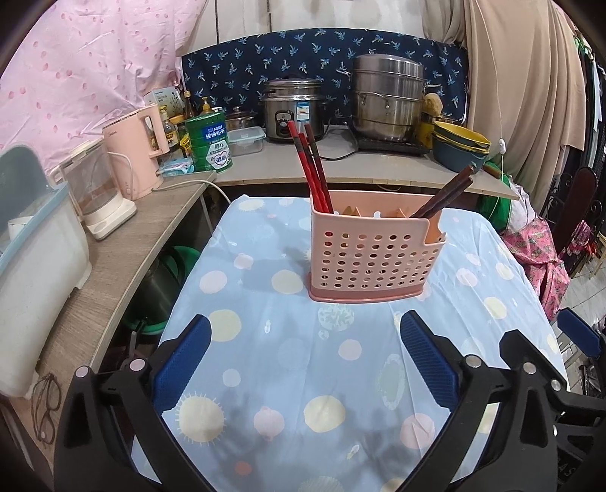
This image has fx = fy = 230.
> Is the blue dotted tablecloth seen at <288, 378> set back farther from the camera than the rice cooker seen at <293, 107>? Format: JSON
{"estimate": false}
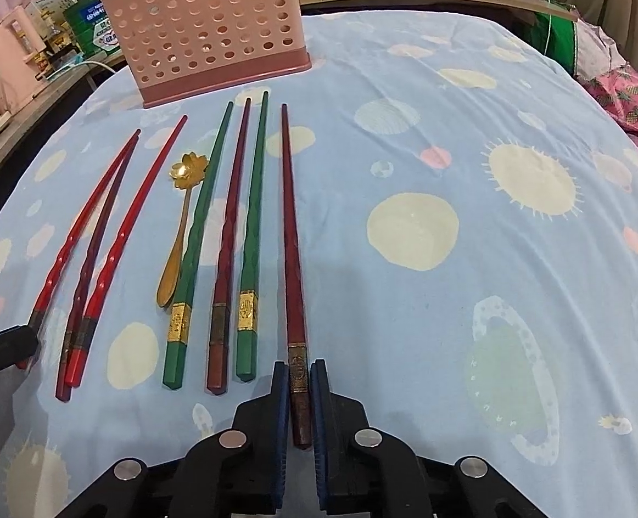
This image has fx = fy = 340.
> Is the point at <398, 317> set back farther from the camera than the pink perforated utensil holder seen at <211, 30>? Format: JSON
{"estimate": false}
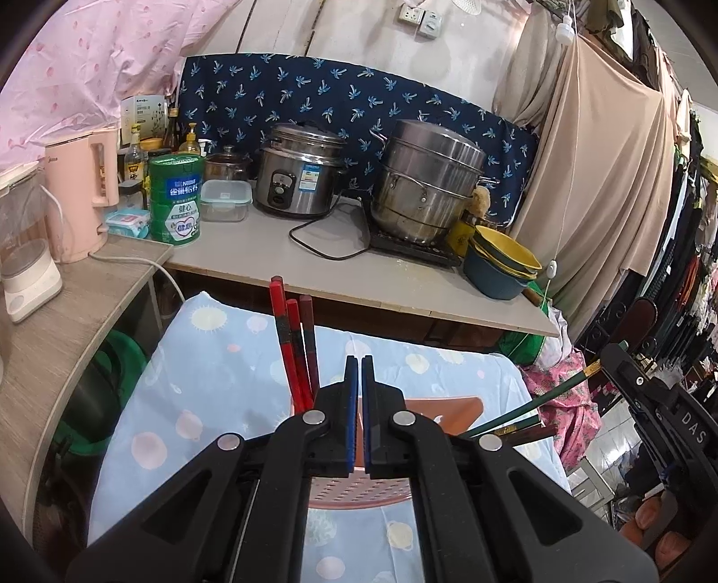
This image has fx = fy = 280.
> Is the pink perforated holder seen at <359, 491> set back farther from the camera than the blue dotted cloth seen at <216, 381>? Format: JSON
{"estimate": false}
